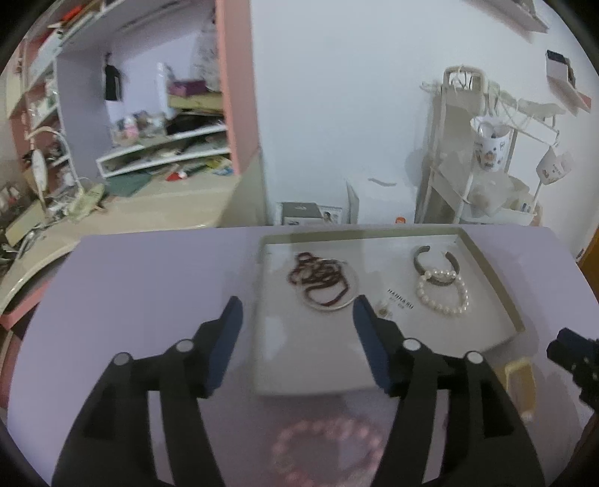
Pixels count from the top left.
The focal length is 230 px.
Report the depth value at the spot at pixel (231, 263).
[A] 0.29 metres
[B] 0.51 metres
[C] 0.16 metres
[D] 0.92 metres
[A]

Of the two, the spot at pixel (203, 246) and the spot at pixel (264, 129), which one is farther back?
[A] the spot at pixel (264, 129)
[B] the spot at pixel (203, 246)
[A]

Which one's further back, the spot at pixel (139, 179) or the spot at pixel (291, 234)?
[A] the spot at pixel (139, 179)
[B] the spot at pixel (291, 234)
[A]

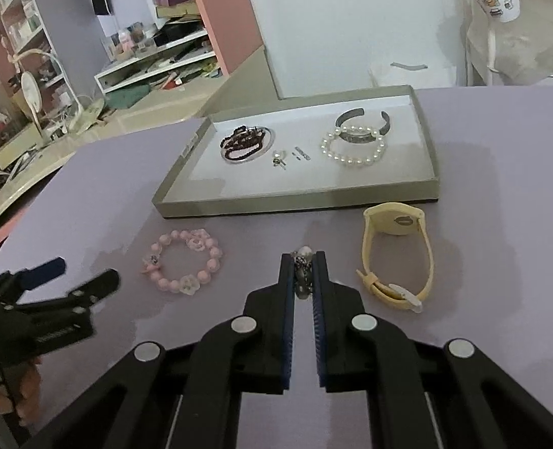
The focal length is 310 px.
Report the depth value at the spot at pixel (461, 148).
[A] 1.73 metres
[B] 0.95 metres
[C] 0.52 metres
[D] 0.28 metres
[D]

Of the two, the spot at pixel (99, 41) and the spot at pixel (550, 242), which one is farther back?
[A] the spot at pixel (550, 242)
[B] the spot at pixel (99, 41)
[B]

Which one's further back, the spot at pixel (311, 81) or the spot at pixel (492, 315)?
[A] the spot at pixel (311, 81)
[B] the spot at pixel (492, 315)
[A]

